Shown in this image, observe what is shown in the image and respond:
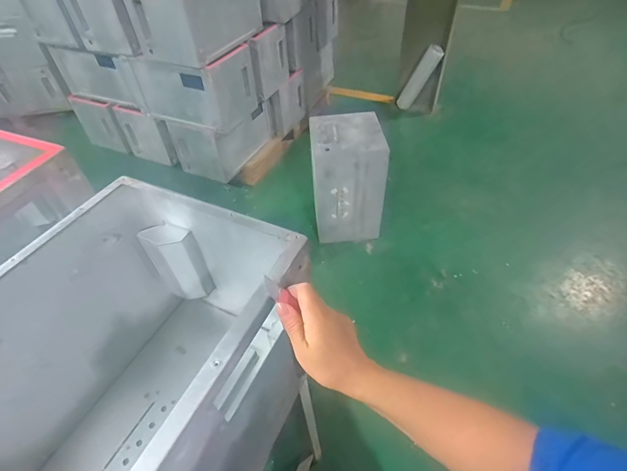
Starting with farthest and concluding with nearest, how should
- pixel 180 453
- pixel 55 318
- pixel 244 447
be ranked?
pixel 55 318 → pixel 244 447 → pixel 180 453

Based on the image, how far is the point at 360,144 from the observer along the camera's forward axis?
1.391 meters

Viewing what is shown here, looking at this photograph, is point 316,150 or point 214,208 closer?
point 214,208

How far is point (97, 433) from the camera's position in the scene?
1.816 ft

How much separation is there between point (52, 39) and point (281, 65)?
3.780ft

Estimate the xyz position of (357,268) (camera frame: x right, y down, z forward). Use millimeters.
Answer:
(205, 154, 1641)

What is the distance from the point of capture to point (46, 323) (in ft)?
1.610

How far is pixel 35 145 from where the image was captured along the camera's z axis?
0.568 metres

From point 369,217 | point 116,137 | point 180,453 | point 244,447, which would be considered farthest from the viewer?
point 116,137

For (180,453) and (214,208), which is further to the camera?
(214,208)

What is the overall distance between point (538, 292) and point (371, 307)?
0.720 m

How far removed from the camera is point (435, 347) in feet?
4.419

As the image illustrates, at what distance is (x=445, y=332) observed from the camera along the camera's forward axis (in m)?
1.334

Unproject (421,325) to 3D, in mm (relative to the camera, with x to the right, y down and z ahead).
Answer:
(487, 404, 1580)

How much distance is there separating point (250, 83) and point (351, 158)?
0.727m

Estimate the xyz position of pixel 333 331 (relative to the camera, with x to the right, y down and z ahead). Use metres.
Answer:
(0.020, 0.097, 0.353)

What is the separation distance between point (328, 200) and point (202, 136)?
73.6 cm

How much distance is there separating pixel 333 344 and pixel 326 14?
2.467m

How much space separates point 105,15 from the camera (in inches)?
61.30

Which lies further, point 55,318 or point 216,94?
point 216,94

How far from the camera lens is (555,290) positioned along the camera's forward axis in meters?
1.524

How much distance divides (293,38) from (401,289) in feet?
4.945

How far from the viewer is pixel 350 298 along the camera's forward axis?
1.662 metres
